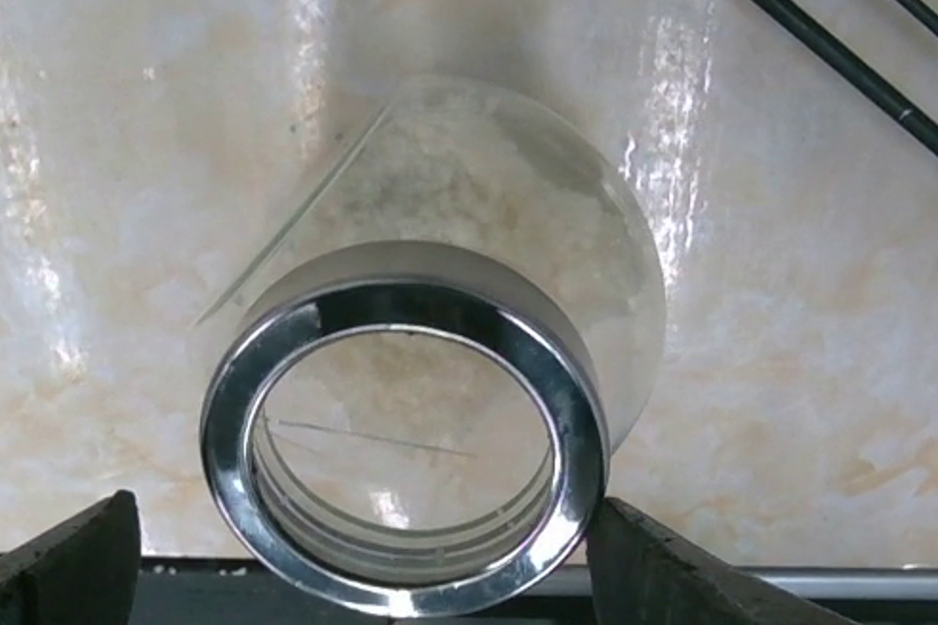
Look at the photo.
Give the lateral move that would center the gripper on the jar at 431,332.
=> Right: 1.1 cm.
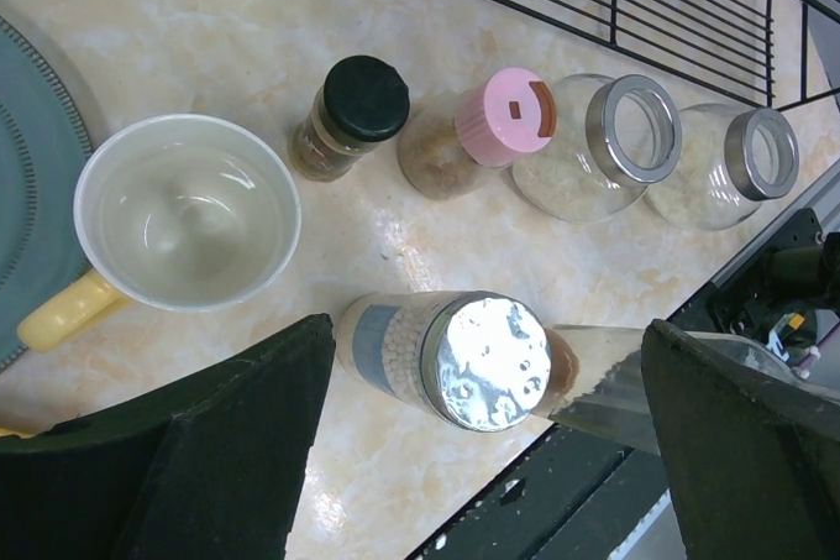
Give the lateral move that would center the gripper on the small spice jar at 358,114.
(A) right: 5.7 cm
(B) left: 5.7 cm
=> B
